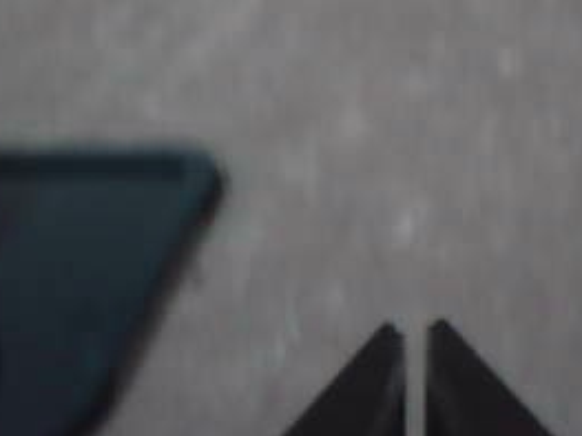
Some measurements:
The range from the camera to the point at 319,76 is 456 millimeters.
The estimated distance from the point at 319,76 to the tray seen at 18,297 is 174 millimeters.
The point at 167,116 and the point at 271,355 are 164 millimeters apart.
